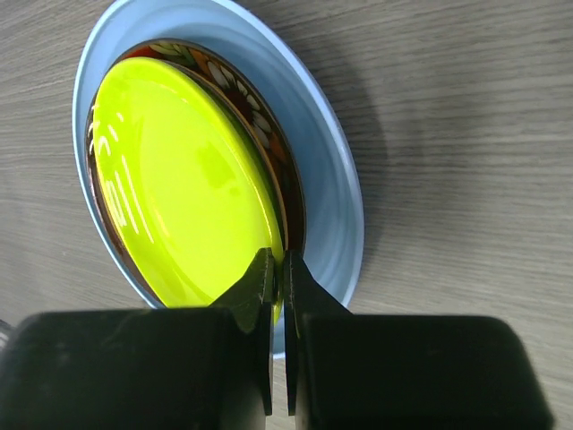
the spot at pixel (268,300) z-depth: 3.6 inches
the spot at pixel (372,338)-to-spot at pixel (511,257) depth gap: 4.1 inches
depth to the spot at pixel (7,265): 18.0 inches
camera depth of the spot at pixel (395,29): 5.2 inches
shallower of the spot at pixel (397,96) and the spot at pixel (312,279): the spot at pixel (312,279)
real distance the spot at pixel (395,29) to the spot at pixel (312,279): 3.9 inches
